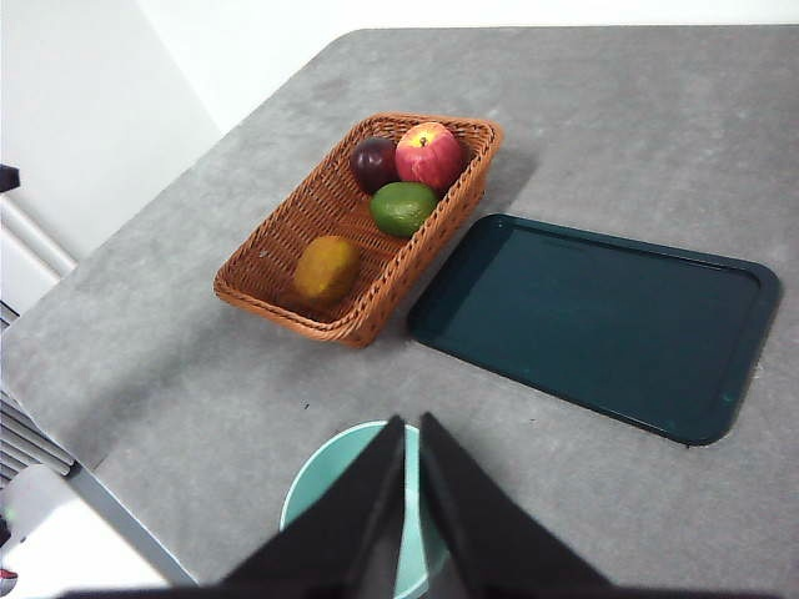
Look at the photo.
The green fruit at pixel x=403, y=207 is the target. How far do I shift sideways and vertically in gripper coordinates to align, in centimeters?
To center the green fruit at pixel x=403, y=207 on the tool axis, the gripper moves 0.6 cm to the left and 4.2 cm down.
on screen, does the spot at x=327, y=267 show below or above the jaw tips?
In the photo, the spot at x=327, y=267 is above the jaw tips.
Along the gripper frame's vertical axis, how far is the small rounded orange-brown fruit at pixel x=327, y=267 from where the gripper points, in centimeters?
Go 9.2 cm down.
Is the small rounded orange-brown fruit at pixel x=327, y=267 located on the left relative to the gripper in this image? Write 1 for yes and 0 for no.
1
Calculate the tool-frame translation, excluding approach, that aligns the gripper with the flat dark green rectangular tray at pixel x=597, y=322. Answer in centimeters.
Move the gripper 15.0 cm to the right and 11.0 cm down.
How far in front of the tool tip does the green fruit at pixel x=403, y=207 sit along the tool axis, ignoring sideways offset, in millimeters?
About 430 mm.
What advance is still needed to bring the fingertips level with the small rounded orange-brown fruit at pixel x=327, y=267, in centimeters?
About 39.7 cm.
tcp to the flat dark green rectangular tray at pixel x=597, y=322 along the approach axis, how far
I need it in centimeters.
31.0 cm ahead.
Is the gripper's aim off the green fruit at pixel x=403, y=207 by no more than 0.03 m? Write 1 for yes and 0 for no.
0
